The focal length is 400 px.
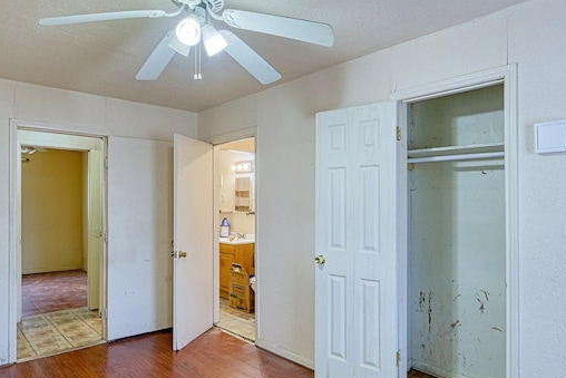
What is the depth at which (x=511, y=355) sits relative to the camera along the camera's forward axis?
2194 millimetres

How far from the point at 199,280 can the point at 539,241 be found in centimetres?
291

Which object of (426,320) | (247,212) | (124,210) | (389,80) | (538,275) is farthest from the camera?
(247,212)

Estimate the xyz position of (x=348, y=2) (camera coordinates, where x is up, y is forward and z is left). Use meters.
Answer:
(0.96, 2.11, -0.33)

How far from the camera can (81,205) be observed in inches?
312

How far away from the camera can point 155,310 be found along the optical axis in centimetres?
410

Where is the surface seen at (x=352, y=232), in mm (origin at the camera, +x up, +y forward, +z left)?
(-303, 2818, -480)

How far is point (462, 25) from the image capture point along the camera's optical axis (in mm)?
2419

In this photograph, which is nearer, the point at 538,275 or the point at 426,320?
the point at 538,275

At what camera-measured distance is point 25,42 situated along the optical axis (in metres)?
2.48

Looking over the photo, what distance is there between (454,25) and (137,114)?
300 centimetres

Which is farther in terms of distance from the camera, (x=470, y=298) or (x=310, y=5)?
(x=470, y=298)

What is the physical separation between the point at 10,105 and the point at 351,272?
10.1 ft

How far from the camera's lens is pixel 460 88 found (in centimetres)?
245

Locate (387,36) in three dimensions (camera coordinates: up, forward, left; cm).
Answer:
(96, 257, -65)

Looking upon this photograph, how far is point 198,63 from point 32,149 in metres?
4.57

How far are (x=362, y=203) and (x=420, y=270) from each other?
0.98 metres

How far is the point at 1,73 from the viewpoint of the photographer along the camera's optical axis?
304 cm

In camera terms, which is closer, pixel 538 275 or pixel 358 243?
pixel 538 275

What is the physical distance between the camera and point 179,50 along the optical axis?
187 cm

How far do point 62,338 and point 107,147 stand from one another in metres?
1.95

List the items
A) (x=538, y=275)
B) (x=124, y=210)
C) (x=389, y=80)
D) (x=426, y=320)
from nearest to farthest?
1. (x=538, y=275)
2. (x=389, y=80)
3. (x=426, y=320)
4. (x=124, y=210)

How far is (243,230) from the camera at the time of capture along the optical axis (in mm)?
5892
